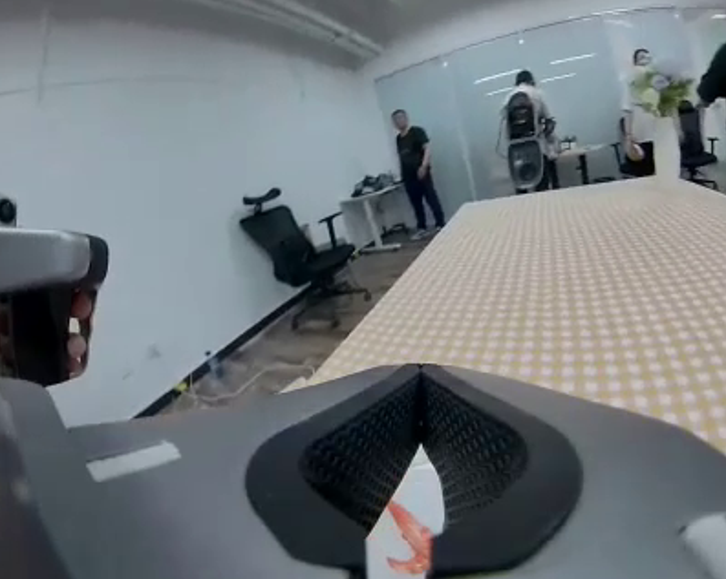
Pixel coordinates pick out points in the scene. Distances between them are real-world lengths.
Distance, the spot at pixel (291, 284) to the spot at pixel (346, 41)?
2.931 m.
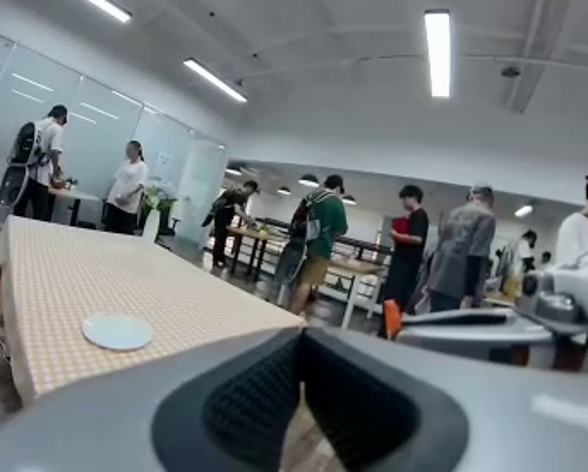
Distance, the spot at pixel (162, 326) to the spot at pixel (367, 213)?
5.834 m.
